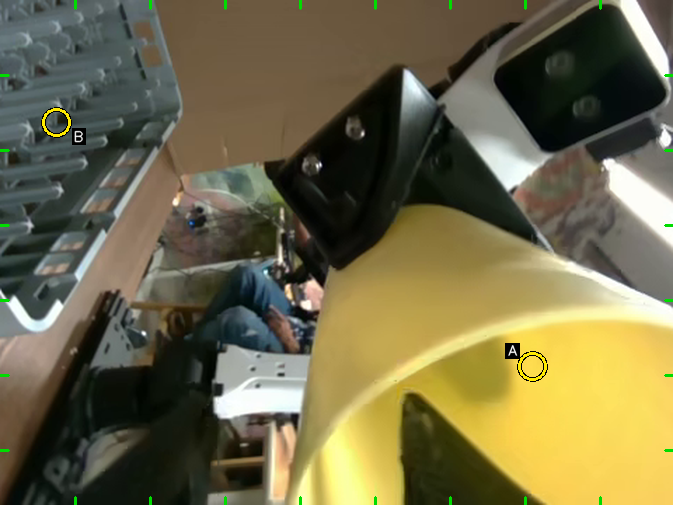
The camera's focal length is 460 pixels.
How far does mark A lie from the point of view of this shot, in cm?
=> I'd estimate 14 centimetres.
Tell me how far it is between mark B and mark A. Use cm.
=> Roughly 53 centimetres in a straight line.
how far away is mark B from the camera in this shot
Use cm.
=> Its depth is about 48 centimetres.
